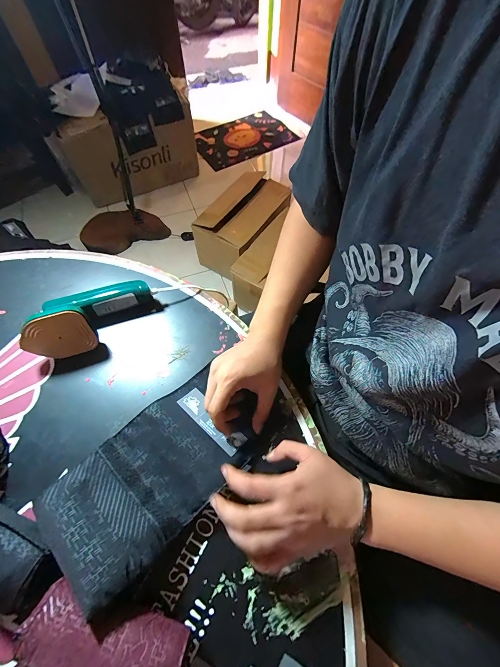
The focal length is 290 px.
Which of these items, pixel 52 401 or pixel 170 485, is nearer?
pixel 170 485

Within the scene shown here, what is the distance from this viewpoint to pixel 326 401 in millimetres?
362

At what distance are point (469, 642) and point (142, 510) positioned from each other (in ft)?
1.213

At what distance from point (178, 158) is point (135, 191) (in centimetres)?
26.9

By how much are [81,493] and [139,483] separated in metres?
0.061

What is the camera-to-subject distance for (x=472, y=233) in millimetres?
186

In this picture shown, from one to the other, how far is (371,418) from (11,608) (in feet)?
1.467

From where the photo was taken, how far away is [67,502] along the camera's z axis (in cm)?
31.5

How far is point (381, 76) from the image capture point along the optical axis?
0.656 feet

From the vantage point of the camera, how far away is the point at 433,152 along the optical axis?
0.190 m

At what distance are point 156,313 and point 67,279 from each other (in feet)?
0.602

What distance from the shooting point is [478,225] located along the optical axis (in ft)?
0.596

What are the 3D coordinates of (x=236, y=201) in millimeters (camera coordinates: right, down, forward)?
(-50, -489, 1076)

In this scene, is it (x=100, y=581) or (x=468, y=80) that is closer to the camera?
(x=468, y=80)

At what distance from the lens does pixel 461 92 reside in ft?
0.553

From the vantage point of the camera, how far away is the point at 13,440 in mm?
393

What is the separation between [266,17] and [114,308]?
2.190 meters

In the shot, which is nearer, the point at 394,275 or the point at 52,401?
the point at 394,275

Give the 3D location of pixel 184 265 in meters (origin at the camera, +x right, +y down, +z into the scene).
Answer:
(-0.275, -0.287, 1.226)

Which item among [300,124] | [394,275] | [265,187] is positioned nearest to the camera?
[394,275]

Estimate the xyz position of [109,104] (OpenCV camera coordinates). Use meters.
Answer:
(-0.527, -0.858, 1.094)

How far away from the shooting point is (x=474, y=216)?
0.597 feet

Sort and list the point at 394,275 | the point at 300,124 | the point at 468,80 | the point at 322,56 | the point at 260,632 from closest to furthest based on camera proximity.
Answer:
1. the point at 468,80
2. the point at 394,275
3. the point at 260,632
4. the point at 322,56
5. the point at 300,124
